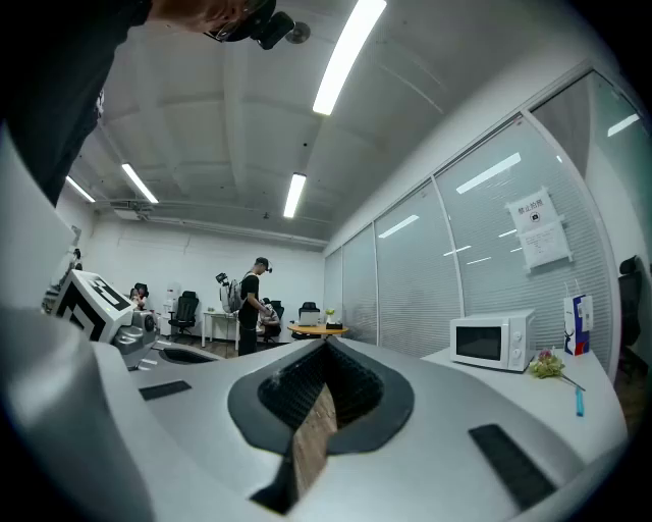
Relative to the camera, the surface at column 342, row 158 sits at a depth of 2.45m.
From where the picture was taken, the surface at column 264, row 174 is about 2.94m away.
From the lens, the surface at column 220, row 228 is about 3.22m away.
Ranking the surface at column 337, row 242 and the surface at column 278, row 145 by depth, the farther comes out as the surface at column 337, row 242.
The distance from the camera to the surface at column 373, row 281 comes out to 2.07m.
